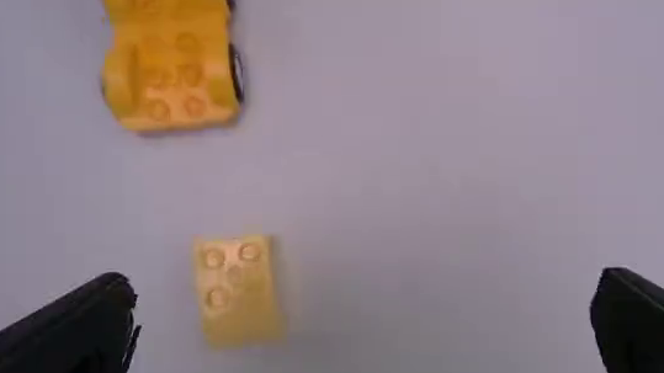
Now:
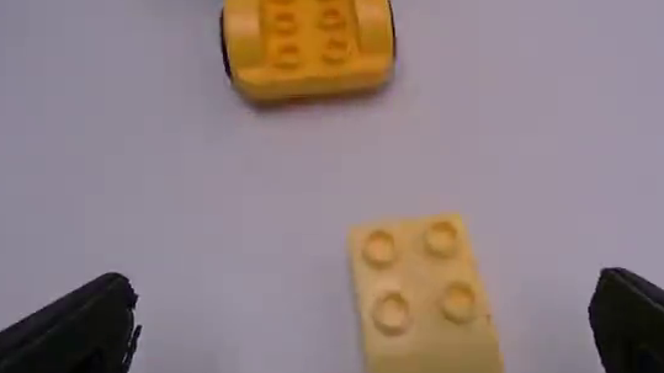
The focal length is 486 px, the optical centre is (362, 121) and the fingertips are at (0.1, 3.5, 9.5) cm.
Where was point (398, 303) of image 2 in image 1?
[221, 292]
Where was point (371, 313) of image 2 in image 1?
[205, 296]
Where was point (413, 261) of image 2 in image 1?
[232, 266]
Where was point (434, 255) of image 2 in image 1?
[245, 262]
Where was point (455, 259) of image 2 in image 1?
[257, 264]
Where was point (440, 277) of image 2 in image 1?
[248, 276]
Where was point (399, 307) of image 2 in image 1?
[222, 294]
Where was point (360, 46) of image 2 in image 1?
[211, 99]
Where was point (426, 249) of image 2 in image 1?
[240, 258]
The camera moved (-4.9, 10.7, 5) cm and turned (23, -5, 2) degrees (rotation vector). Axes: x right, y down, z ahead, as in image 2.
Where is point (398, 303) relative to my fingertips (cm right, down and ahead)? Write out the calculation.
Match in image 1: (221, 292)
Lens distortion: small
Corrected for the turn = (221, 292) rotated by (-23, 5, -2) degrees = (246, 562)
Parallax in y = 562 - 303 = 259 px
Pixels from centre = 562 - 121 = 441 px
Depth = (focal length × move down - pixels from centre × move ahead) / parallax = (486 × 10.7 - 441 × 5) / 259 = (5200.2 - 2205) / 259 = 2995.2 / 259 = 11.6 cm
Right of the camera = (x - centre x) × depth / focal length = (398 - 362) × 11.6 / 486 = 0.9 cm
Down from the camera = (y - centre y) × depth / focal length = (303 - 121) × 11.6 / 486 = 4.3 cm
Offset = (right, down, depth) - fingertips = (0.9, 4.3, 11.6) - (0.1, 3.5, 9.5) = (0.8, 0.8, 2.1) cm
Would closing now pinch that exact spot? no
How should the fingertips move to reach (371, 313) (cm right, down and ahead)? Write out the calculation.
Match in image 1: (205, 296)
Lens distortion: small
Corrected for the turn = (205, 296) rotated by (-23, 5, -2) degrees = (226, 568)
Parallax in y = 568 - 313 = 255 px
Pixels from centre = 568 - 121 = 447 px
Depth = (focal length × move down - pixels from centre × move ahead) / parallax = (486 × 10.7 - 447 × 5) / 255 = (5200.2 - 2235) / 255 = 2965.2 / 255 = 11.6 cm
Right of the camera = (x - centre x) × depth / focal length = (371 - 362) × 11.6 / 486 = 0.2 cm
Down from the camera = (y - centre y) × depth / focal length = (313 - 121) × 11.6 / 486 = 4.6 cm
Offset = (right, down, depth) - fingertips = (0.2, 4.6, 11.6) - (0.1, 3.5, 9.5) = (0.1, 1.1, 2.1) cm
Would closing now pinch that exact spot? no
